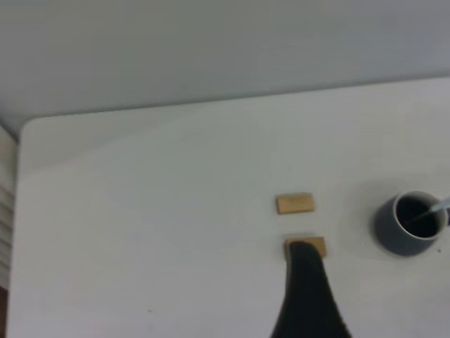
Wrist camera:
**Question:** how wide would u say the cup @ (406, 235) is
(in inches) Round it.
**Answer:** I'd put it at 4 inches.

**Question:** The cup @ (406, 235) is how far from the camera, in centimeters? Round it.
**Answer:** Roughly 64 centimeters from the viewpoint.

